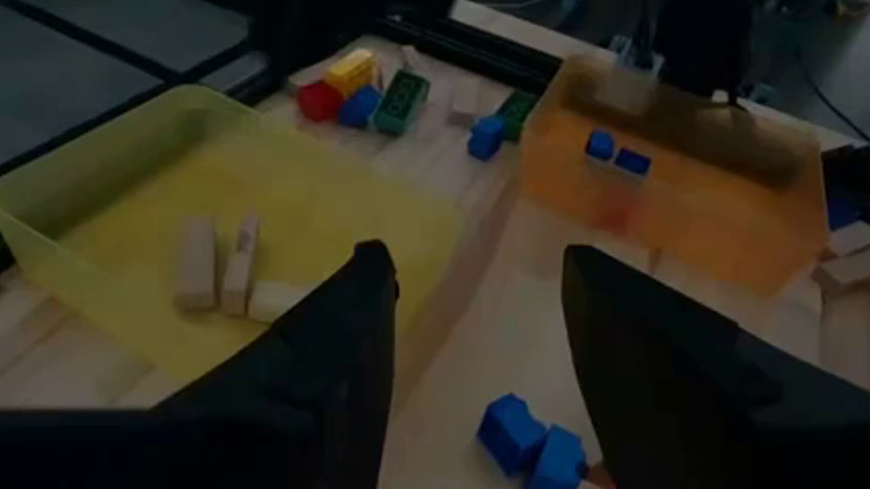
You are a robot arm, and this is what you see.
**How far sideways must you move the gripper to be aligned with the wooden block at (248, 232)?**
Centering the tool tip on the wooden block at (248, 232) calls for a sideways translation of 134 mm left.

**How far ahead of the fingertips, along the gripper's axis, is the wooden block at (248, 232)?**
Only counting the approach direction, the wooden block at (248, 232) is forward of the fingertip plane by 323 mm.

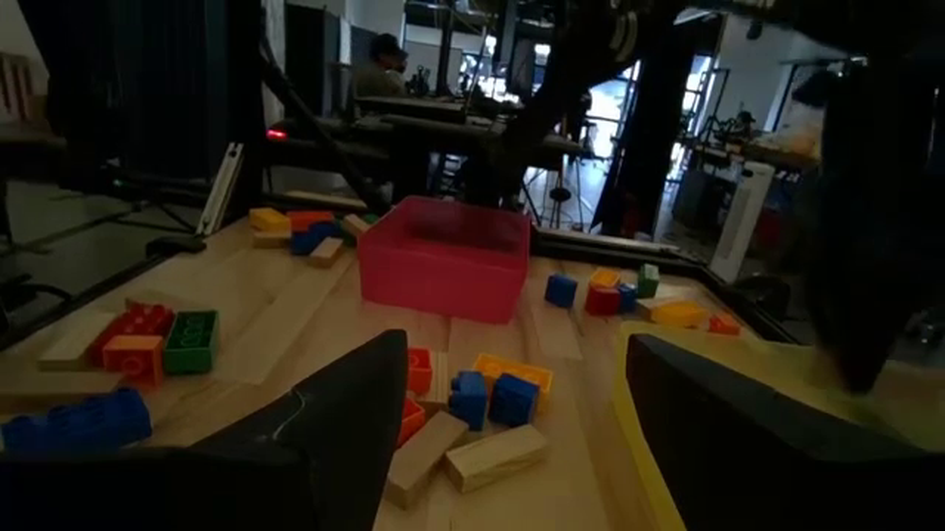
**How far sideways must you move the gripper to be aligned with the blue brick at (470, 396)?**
Centering the tool tip on the blue brick at (470, 396) calls for a sideways translation of 17 mm left.

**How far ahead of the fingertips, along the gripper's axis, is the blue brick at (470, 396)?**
Only counting the approach direction, the blue brick at (470, 396) is forward of the fingertip plane by 195 mm.

